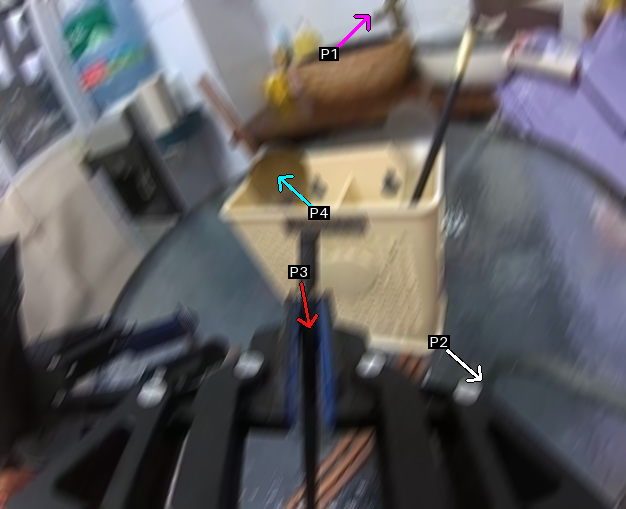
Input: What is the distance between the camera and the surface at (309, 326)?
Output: 4.3 inches
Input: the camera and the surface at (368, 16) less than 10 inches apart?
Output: No
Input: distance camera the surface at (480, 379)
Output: 8.6 inches
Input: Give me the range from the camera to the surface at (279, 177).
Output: 9.2 inches
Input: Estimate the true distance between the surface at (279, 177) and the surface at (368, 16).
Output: 42.3 inches
